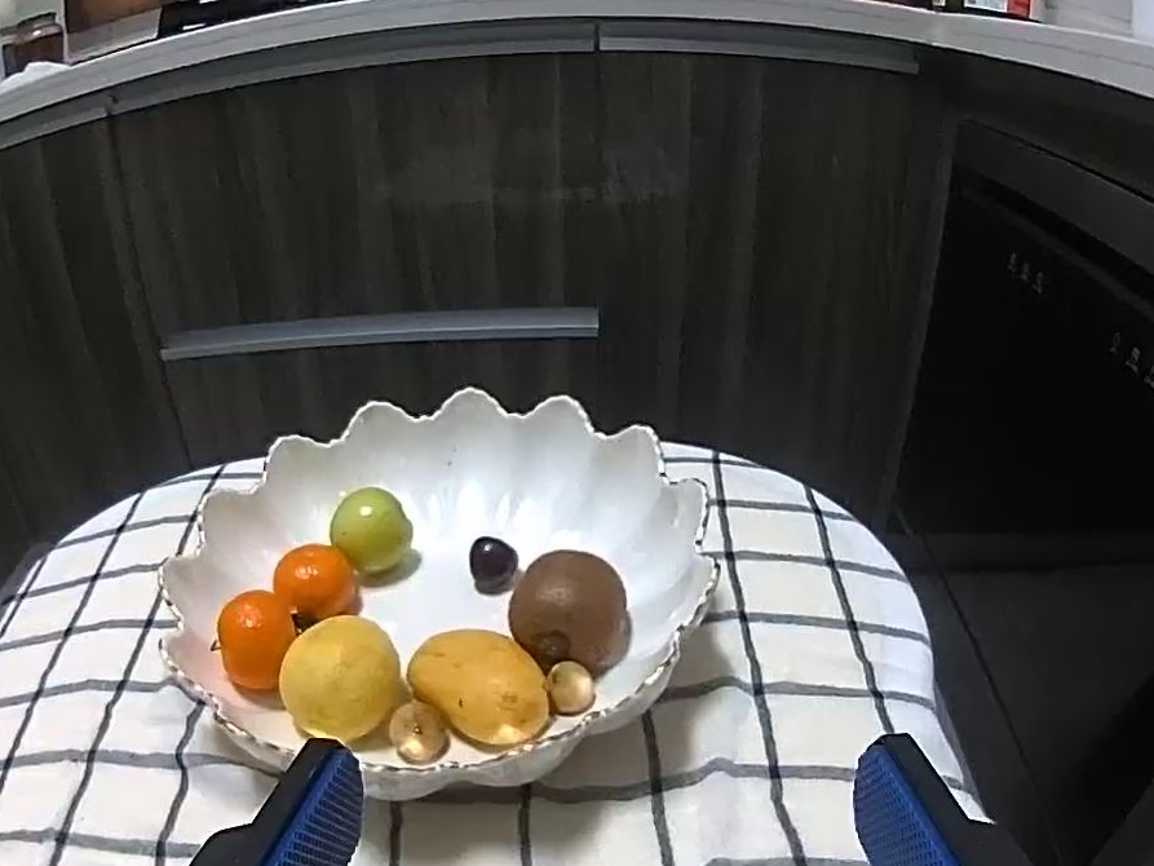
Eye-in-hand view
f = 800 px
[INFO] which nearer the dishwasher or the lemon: The lemon
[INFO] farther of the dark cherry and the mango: The dark cherry
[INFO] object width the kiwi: 5.9 cm
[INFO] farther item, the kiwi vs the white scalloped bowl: The white scalloped bowl
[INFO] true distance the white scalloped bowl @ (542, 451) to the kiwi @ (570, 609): 15.2 cm
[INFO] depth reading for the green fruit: 43.8 cm
